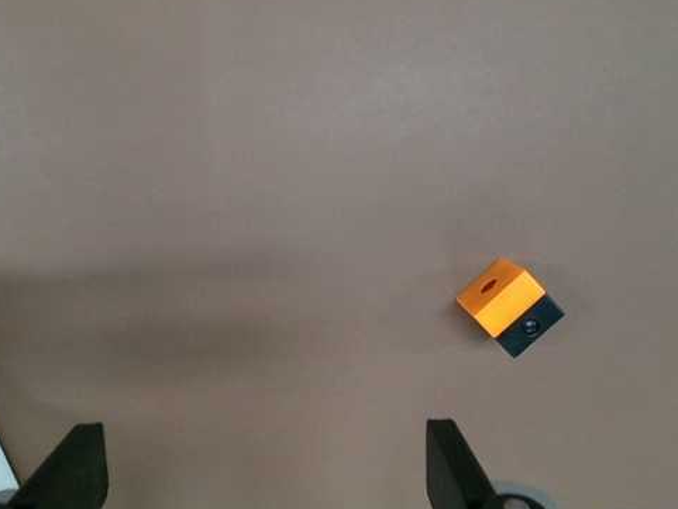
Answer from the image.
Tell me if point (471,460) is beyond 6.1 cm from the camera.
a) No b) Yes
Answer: b
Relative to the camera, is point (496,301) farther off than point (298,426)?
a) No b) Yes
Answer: a
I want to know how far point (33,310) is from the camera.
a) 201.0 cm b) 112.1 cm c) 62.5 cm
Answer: c
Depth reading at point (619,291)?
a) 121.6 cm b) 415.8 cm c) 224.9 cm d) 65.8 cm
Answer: d
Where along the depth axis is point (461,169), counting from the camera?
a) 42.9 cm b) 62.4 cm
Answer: b
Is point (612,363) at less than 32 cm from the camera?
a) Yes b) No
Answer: b
